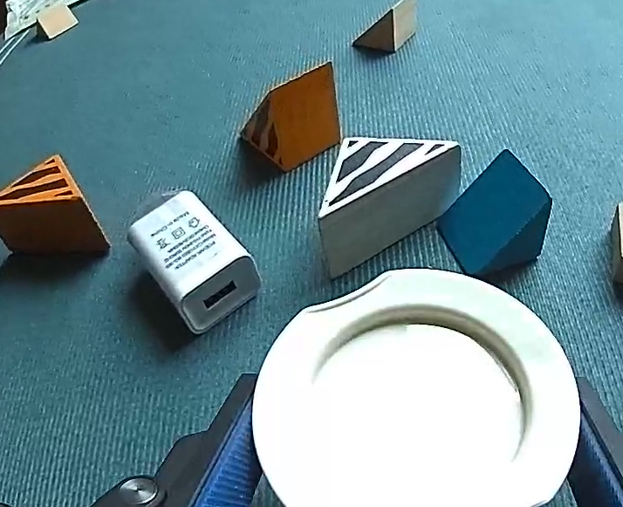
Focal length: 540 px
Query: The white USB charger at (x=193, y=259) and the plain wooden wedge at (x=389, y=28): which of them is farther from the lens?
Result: The plain wooden wedge.
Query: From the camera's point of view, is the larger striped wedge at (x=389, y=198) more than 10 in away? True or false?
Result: False.
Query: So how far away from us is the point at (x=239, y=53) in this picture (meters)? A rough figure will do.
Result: About 0.30 m.
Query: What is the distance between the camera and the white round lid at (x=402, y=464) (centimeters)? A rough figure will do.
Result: About 10 cm.
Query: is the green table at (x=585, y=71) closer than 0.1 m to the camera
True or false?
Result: False.
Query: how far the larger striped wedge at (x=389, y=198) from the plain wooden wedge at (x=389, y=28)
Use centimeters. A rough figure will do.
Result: About 14 cm.
